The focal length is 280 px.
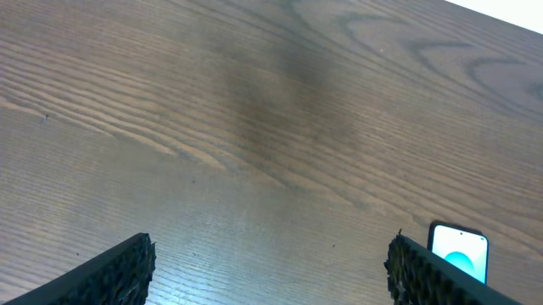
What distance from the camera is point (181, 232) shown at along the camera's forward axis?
0.311m

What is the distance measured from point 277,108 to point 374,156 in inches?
5.57

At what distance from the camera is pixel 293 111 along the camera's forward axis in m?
0.359

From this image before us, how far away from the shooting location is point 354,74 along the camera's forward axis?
383mm

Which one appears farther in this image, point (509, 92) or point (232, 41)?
point (509, 92)

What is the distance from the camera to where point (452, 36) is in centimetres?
41.8

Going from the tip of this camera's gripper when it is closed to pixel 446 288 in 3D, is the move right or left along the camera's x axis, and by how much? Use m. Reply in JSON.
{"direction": "right", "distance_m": 0.042}

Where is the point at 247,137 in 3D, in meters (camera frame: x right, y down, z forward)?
(-0.032, -0.019, 0.344)

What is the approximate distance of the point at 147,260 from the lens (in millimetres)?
91

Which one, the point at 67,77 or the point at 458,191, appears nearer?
the point at 67,77

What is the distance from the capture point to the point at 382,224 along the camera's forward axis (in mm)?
342

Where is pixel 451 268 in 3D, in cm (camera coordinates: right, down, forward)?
(4.6, 3.0, 7.0)

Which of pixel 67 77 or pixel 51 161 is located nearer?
pixel 51 161

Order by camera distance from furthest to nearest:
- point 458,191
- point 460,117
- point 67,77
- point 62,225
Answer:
point 460,117 > point 458,191 > point 67,77 > point 62,225

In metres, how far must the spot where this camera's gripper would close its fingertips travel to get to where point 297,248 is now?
0.243

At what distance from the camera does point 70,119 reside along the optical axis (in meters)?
0.322

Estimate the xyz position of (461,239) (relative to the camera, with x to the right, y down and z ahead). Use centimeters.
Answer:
(23.5, 10.9, 34.1)

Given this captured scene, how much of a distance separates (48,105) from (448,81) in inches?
20.84

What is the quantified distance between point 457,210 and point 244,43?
1.178 ft

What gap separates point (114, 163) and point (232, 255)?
0.569 ft

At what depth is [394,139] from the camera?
0.369 m

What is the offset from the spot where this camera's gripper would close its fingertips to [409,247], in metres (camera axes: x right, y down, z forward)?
(0.042, -0.005, -0.013)

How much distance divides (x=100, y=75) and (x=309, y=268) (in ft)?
1.130

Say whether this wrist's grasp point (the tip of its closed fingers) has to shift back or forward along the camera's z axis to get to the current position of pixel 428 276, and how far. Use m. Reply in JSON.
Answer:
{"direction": "back", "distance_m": 0.023}

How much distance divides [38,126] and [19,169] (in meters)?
0.051

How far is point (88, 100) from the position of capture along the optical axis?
32.9 cm

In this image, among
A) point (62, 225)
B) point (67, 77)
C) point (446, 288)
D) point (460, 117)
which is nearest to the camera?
point (446, 288)
